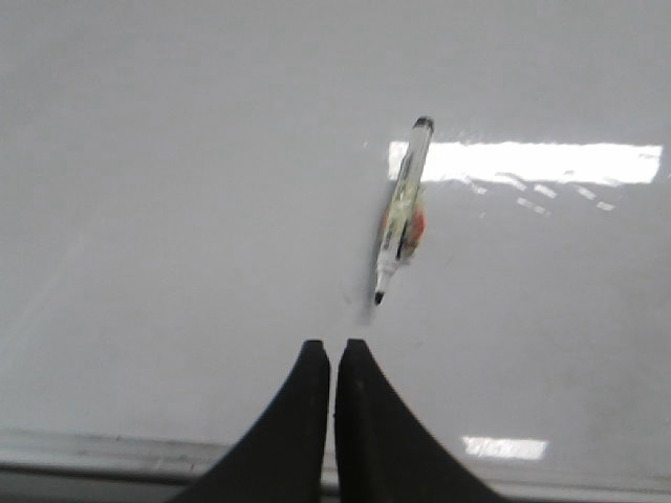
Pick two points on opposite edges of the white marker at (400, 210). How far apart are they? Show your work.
Real span ≈ 1.8 cm
Endpoints: (389, 207), (414, 214)
Span in the image = √((414 - 389)² + (214 - 207)²) = 26 px
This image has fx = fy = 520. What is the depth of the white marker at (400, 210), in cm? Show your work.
Distance = focal length × real span / span in the image = 520 × 1.8 / 26 = 36.0 cm
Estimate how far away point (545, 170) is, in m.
0.40
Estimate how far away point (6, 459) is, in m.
0.30
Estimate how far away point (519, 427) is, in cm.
32.7
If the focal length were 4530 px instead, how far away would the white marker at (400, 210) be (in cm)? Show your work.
Distance = focal length × real span / span in the image = 4530 × 1.8 / 26 = 313.6 cm
